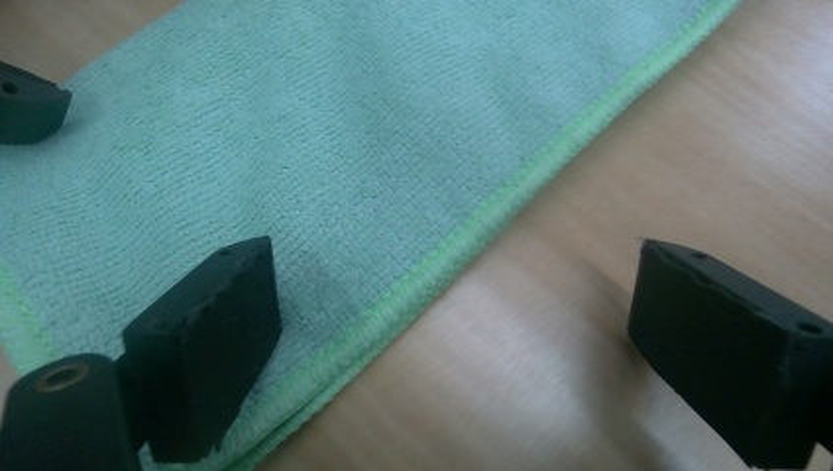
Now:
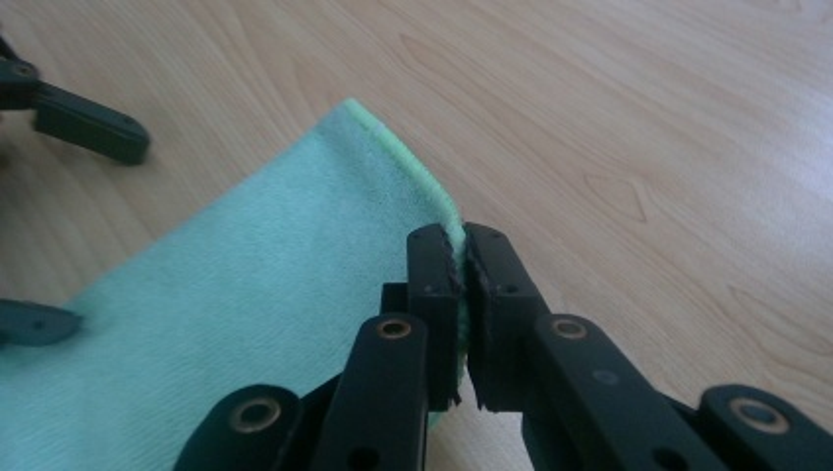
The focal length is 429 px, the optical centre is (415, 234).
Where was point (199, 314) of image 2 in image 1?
[312, 71]
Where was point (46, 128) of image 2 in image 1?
out of view
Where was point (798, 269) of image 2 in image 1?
out of view
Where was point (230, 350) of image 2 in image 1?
[361, 101]
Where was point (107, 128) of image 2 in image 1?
out of view
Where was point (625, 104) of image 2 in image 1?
out of view
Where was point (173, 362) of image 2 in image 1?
[293, 116]
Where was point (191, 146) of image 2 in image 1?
out of view
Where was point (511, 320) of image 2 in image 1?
on the gripper
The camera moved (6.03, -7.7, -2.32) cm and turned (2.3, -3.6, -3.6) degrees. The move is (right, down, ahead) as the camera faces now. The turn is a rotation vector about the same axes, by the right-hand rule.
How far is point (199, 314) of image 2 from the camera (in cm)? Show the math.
In image 1: (312, 71)
Lens distortion: small
Corrected for the turn = (312, 71) rotated by (-2.3, 3.6, 3.6) degrees = (351, 87)
Shift in y = 87 − 314 = -227 px
Pixels from centre = 87 − 234 = -147 px
Depth = (focal length × move down − pixels from centre × move ahead) ÷ shift = (429 × (-7.7) − (-147) × (-2.32)) ÷ (-227) = (-3303.3 − 341.04) ÷ (-227) = -3644.34 ÷ (-227) = 16.1 cm
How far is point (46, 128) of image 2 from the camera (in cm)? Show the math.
In image 1: out of view, so can't triangulate
Estimated depth ≈ 17.7 cm
